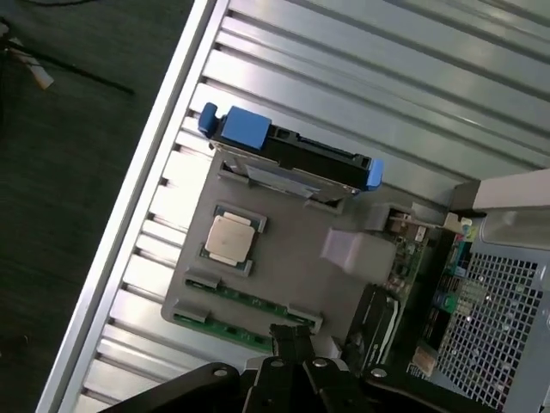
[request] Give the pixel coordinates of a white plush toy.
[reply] Not in frame.
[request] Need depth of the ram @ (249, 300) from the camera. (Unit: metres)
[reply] 0.341
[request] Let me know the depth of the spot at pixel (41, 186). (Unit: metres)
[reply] 1.213
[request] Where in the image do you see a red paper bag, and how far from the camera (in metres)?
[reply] Red paper bag not visible.
